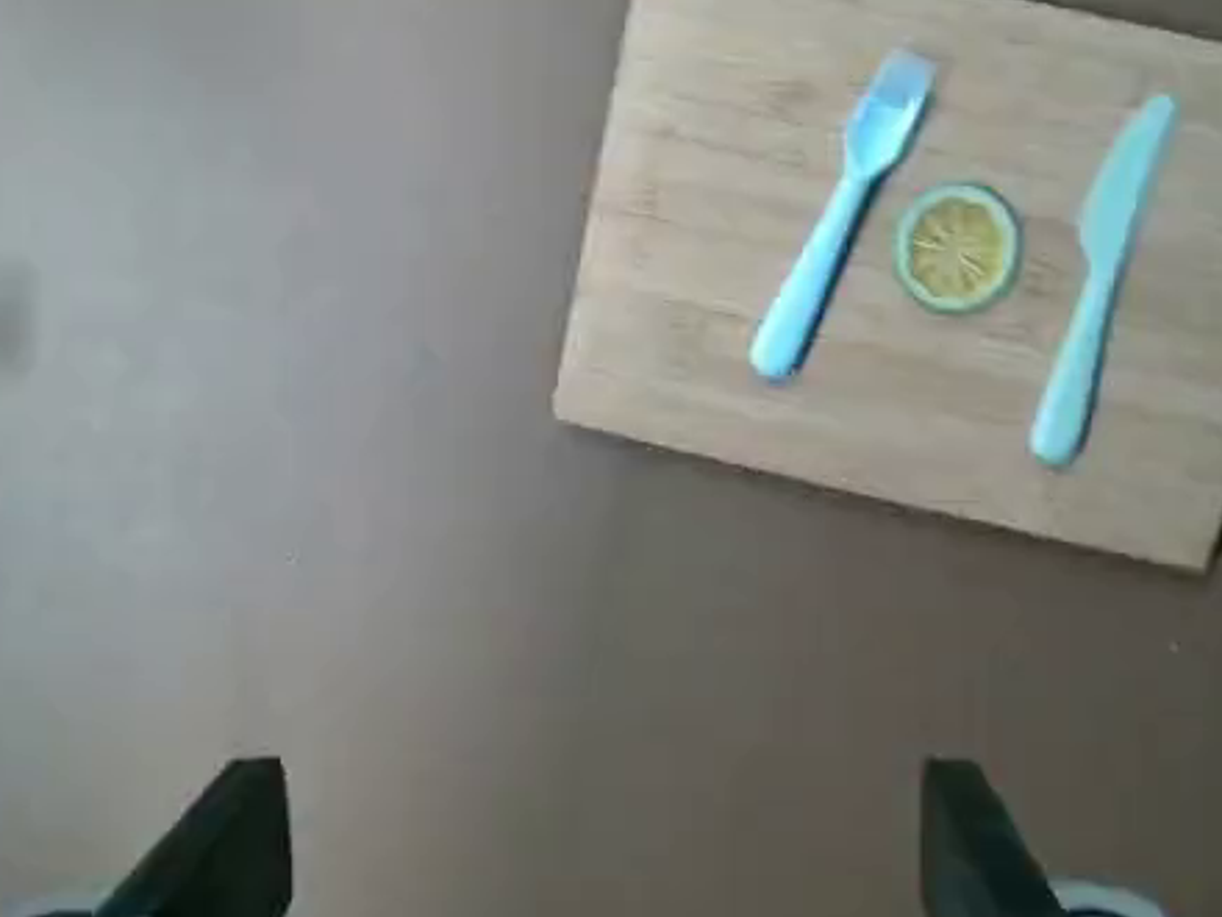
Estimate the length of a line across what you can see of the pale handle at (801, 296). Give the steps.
Real size ≈ 10.3 cm
Opposite edges: (765, 376), (854, 179)
Size in the image = √((854 - 765)² + (376 - 179)²) = 216 px
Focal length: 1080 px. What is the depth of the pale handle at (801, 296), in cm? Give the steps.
Distance from the camera = focal length × real size / size in the image = 1080 × 10.3 / 216 = 51.5 cm
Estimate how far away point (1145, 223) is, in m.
0.501
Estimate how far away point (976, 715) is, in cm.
56.8
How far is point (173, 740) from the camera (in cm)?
62.6
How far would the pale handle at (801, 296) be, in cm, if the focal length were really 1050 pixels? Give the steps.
Distance from the camera = focal length × real size / size in the image = 1050 × 10.3 / 216 = 50.1 cm
